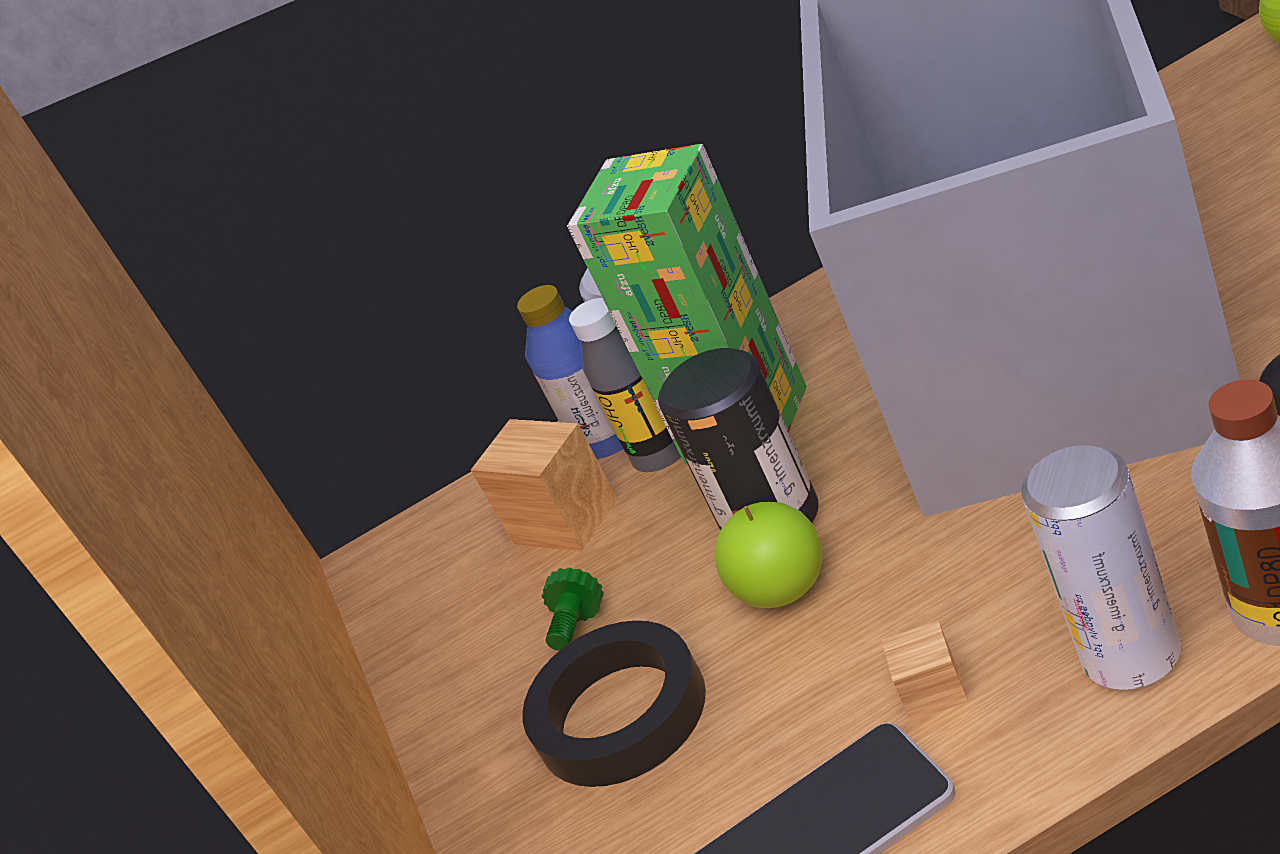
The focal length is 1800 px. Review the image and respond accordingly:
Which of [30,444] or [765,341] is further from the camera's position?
[765,341]

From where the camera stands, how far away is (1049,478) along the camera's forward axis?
35.13 inches

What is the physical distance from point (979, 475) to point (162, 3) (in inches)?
142.58

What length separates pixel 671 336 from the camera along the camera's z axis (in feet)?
3.831

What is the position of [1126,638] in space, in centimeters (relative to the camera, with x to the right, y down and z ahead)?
(24.8, 10.8, 91.7)

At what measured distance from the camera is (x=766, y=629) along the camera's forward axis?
108.9 cm

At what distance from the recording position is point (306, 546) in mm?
1305

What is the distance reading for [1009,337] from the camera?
1.025 metres

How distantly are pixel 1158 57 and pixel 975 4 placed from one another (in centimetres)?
150.4

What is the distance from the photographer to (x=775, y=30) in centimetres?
315.4

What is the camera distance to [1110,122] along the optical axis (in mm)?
1256

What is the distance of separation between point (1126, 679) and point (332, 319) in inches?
86.18

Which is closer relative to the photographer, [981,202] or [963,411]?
[981,202]

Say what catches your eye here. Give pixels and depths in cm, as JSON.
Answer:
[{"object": "can", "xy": [1102, 566], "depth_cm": 88.8}]

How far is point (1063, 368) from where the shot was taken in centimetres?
103.6

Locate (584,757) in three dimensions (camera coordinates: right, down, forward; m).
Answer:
(-0.032, 0.189, 1.030)

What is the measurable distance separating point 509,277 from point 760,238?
436 millimetres

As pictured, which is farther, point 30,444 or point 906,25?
point 906,25
